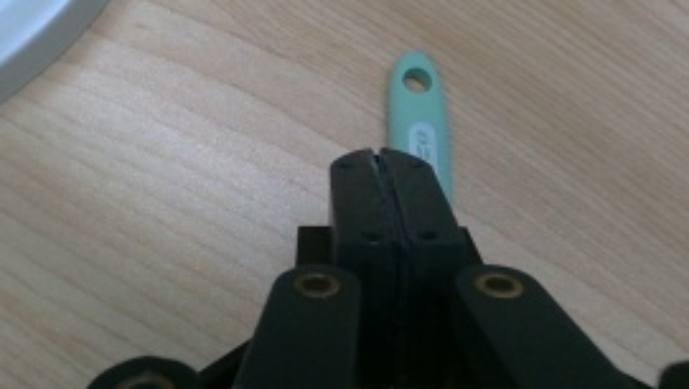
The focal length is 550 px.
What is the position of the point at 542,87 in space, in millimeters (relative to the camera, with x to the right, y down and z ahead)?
(55, -30, 152)

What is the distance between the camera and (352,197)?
0.09 metres

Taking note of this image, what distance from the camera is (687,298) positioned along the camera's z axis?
0.471 ft

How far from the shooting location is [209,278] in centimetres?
13.3

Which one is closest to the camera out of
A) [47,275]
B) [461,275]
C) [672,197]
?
[461,275]

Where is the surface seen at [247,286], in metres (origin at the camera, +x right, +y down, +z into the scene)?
(-0.023, 0.022, 0.133)

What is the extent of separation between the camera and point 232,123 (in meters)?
0.14

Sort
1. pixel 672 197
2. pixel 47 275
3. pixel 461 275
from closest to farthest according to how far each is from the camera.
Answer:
pixel 461 275 < pixel 47 275 < pixel 672 197

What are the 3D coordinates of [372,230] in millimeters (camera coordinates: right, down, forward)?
(4, 5, 79)

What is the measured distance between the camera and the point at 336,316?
0.07 metres

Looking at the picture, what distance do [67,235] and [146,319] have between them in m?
0.03

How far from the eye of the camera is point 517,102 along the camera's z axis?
0.493ft

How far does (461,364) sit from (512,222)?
0.250 ft

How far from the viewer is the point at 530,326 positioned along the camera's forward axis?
64 mm

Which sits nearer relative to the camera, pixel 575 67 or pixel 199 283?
pixel 199 283

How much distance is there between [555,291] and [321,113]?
2.92 inches

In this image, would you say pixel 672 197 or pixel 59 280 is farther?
pixel 672 197

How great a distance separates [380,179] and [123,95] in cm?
8.1

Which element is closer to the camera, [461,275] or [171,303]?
[461,275]

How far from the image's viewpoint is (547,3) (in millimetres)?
158

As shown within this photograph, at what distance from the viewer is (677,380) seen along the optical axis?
59 mm

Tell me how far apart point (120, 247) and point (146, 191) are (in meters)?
0.01

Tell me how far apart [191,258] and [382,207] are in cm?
6.5
